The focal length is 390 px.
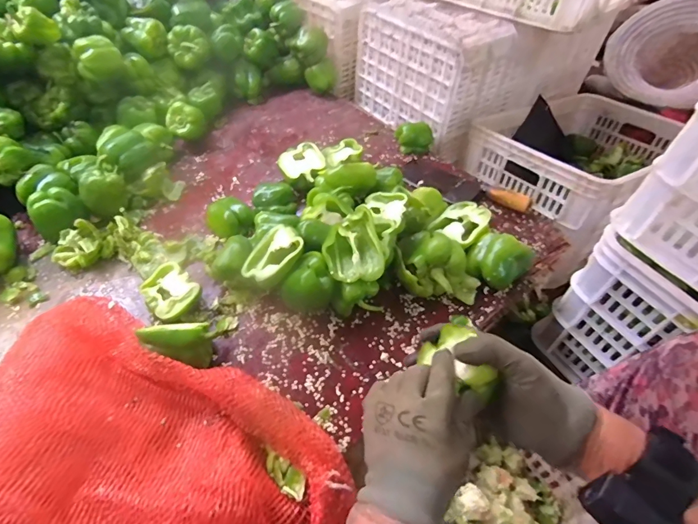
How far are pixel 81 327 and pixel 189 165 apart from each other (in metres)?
0.478

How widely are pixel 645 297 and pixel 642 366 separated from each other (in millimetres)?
128

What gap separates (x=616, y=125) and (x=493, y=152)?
0.475m

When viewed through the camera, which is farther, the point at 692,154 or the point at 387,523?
the point at 692,154

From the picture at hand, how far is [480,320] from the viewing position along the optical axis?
0.630 meters

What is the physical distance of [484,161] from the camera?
38.10 inches

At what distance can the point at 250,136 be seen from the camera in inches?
37.37

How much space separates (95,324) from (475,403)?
467 millimetres

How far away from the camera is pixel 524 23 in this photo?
0.863m

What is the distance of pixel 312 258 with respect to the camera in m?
0.581

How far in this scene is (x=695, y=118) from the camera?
0.478 m

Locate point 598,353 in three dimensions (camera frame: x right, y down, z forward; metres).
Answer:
(0.406, 0.150, 0.683)

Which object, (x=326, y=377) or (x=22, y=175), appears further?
(x=22, y=175)

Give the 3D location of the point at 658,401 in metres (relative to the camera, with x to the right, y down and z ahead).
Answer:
(0.330, 0.151, 0.453)

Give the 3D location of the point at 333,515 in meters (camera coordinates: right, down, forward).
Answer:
(-0.019, 0.284, 0.437)

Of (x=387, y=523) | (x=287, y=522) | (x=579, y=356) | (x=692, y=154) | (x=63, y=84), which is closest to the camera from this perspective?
(x=387, y=523)

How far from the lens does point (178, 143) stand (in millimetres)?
867

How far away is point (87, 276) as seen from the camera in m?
0.632

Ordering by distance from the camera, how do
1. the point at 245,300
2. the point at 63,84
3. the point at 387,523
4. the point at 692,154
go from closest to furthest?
the point at 387,523
the point at 692,154
the point at 245,300
the point at 63,84

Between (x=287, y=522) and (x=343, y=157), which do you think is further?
(x=343, y=157)

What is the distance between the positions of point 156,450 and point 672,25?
1.565m

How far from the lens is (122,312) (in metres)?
0.572

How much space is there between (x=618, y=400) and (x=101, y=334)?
664 mm
